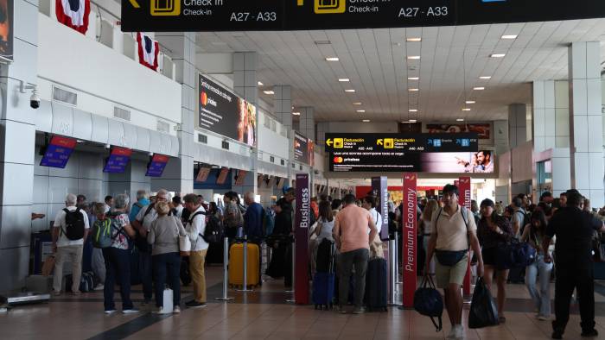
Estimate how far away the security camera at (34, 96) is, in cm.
965.6
